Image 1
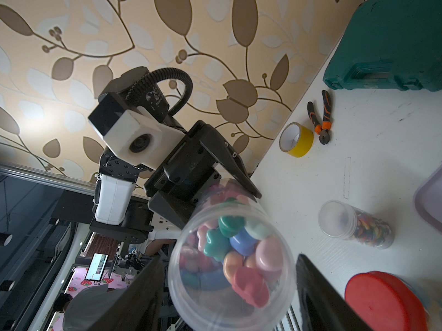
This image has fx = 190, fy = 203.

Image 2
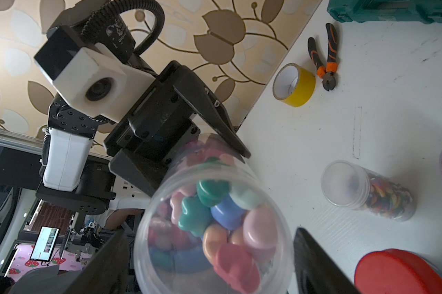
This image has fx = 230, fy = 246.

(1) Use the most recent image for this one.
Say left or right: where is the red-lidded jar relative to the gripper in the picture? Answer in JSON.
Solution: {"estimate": "right"}
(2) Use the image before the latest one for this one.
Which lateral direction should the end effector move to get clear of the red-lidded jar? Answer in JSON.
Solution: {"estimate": "left"}
